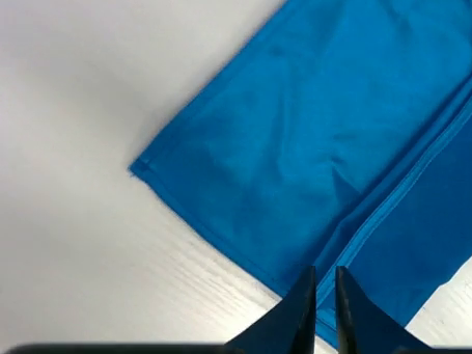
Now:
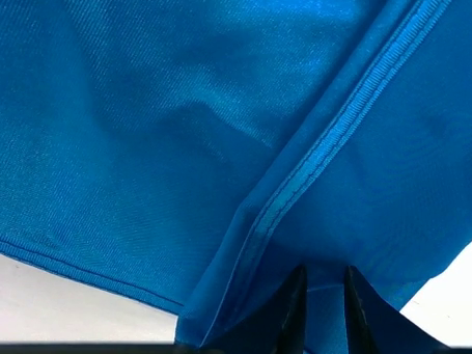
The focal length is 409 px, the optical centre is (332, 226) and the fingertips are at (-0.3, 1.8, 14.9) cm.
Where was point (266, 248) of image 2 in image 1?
[357, 253]
